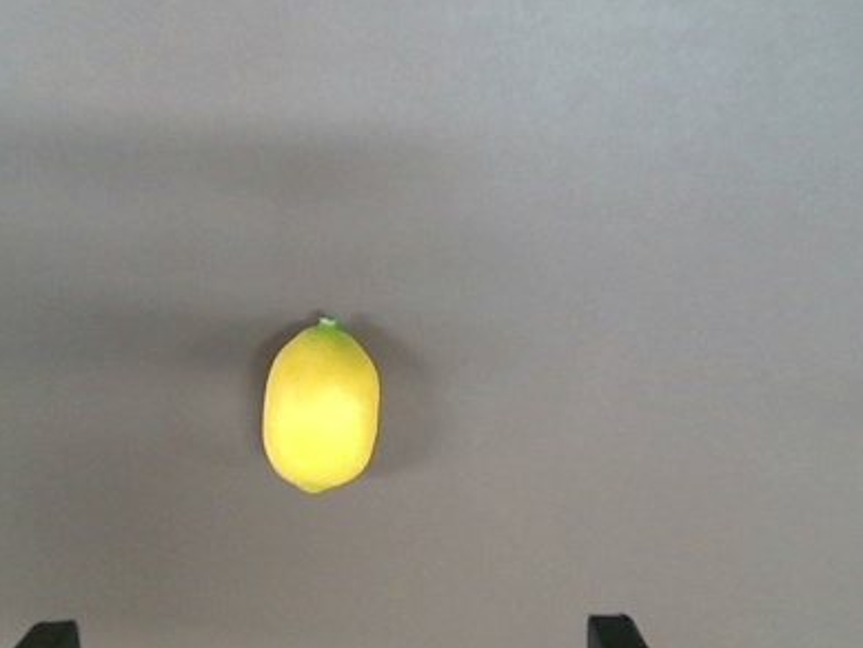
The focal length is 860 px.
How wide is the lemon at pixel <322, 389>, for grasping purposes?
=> 5.7 cm
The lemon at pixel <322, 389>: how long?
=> 9.0 cm
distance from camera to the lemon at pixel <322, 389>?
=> 42.3 cm
